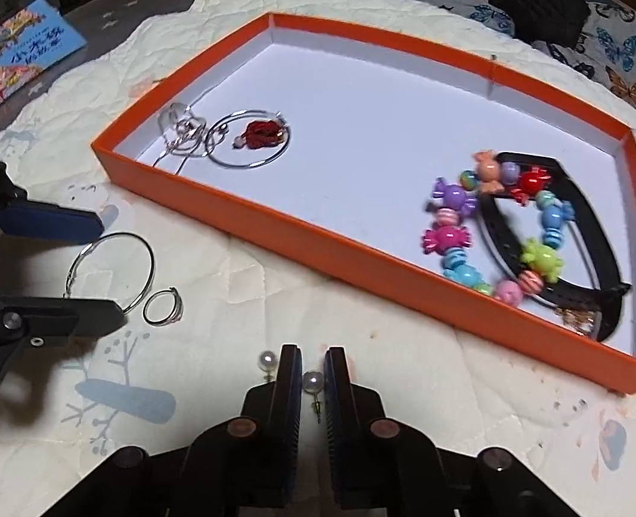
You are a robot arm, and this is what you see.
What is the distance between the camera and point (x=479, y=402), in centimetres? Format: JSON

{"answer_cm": 12.1}

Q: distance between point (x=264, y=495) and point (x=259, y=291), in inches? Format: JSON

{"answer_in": 3.6}

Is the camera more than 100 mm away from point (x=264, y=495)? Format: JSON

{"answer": false}

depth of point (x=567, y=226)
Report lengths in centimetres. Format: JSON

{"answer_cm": 16.5}

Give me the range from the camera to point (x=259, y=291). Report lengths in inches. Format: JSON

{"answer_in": 5.9}

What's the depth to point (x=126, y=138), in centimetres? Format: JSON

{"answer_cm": 18.2}

